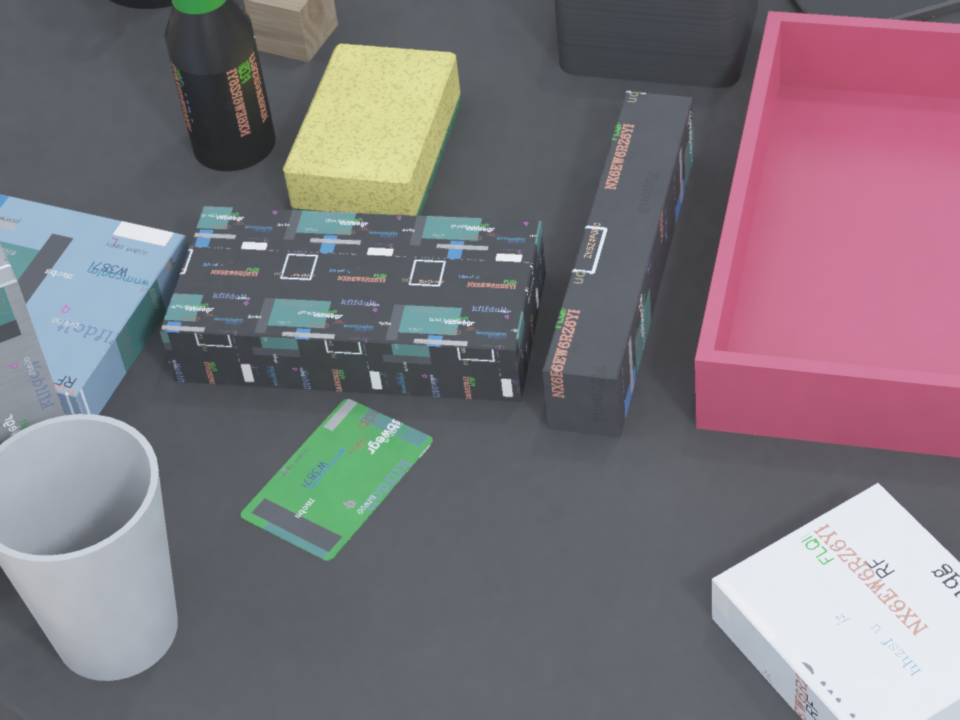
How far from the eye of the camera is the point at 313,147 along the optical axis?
111.3 centimetres

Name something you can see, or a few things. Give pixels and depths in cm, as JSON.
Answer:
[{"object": "sponge", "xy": [374, 131], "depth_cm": 111.8}]

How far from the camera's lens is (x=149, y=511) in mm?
869

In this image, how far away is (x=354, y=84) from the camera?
1.15 meters

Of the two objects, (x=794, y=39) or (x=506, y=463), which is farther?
(x=794, y=39)

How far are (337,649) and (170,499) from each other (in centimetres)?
12.5

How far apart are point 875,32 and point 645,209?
0.18 meters

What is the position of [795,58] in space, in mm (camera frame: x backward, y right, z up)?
(-1147, 172, 165)

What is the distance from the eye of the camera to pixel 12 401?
3.019 ft

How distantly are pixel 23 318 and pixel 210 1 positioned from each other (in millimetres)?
264

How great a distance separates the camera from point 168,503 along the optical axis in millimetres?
1001

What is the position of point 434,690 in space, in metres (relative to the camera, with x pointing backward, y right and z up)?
(-0.915, -0.020, -0.144)

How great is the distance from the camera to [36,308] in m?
1.06

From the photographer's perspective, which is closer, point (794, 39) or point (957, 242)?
point (957, 242)

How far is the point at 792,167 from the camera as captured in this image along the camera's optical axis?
3.666ft

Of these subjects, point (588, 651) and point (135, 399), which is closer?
point (588, 651)

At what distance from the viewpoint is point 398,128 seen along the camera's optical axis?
3.666ft

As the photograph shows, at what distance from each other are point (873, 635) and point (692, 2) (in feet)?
1.32
